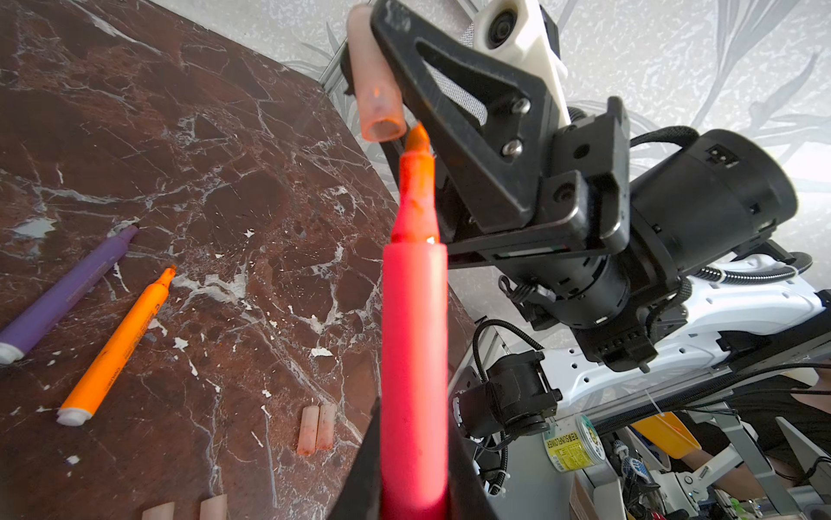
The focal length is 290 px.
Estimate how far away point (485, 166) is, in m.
0.10
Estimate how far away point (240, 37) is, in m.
0.59
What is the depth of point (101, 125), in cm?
28.8
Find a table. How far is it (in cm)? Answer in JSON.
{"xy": [225, 180], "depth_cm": 36.4}
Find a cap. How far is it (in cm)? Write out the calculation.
Pixel: (378, 94)
Opposite edges: (353, 76), (391, 69)
Apparent size = sqrt((391 - 353)^2 + (76 - 69)^2) = 39 px
Actual size: about 1.3 cm
Distance = focal length * actual size / apparent size = 290 * 1.3 / 39 = 9.7 cm
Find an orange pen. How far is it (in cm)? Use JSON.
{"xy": [119, 342], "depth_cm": 20.6}
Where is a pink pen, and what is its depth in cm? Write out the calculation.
Pixel: (413, 337)
Opposite edges: (382, 322), (447, 322)
Apparent size = 447 - 382 = 65 px
Actual size: about 1.4 cm
Distance = focal length * actual size / apparent size = 290 * 1.4 / 65 = 6.2 cm
